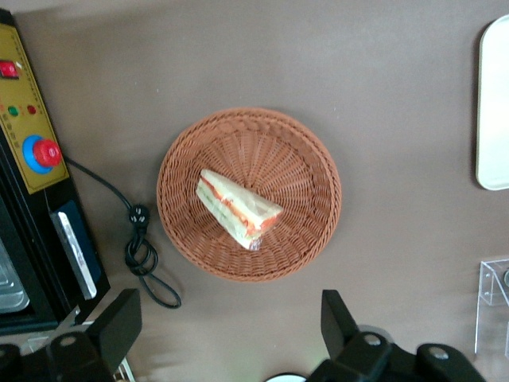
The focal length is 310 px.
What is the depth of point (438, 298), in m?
0.61
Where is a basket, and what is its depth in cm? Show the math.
Position in the image: (306, 143)
Edge pixels: (157, 194), (341, 194)
Size in the image = 341 − 157 = 184 px
Physical size ≈ 29.6 cm
Distance from the camera = focal length × physical size ÷ size in the image = 310 × 29.6 ÷ 184 = 49.9 cm
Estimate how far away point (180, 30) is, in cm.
46.8
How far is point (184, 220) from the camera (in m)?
0.54
